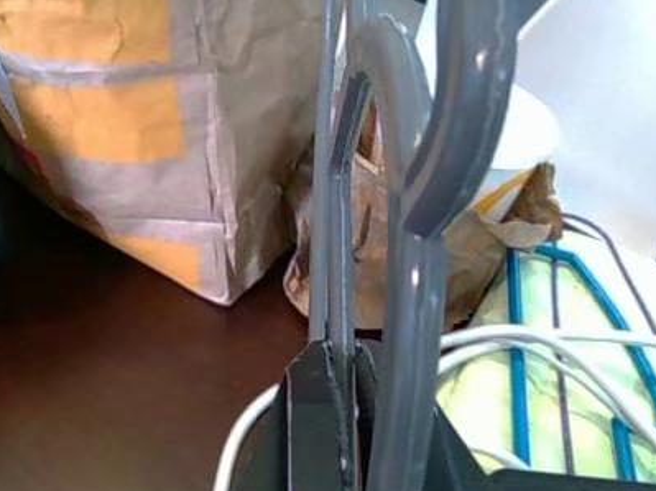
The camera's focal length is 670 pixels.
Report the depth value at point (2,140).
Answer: 32.9cm
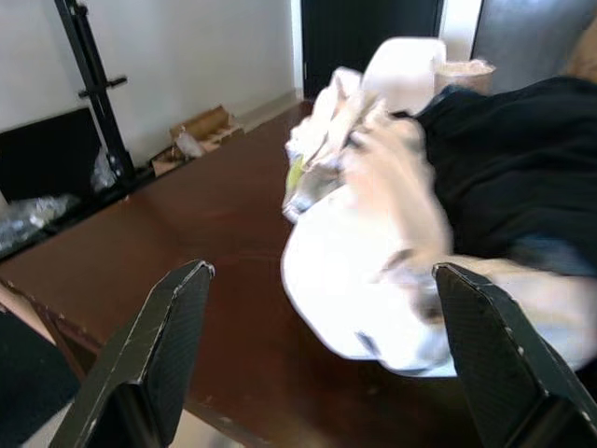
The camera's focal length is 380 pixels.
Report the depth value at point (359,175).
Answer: 22.5cm
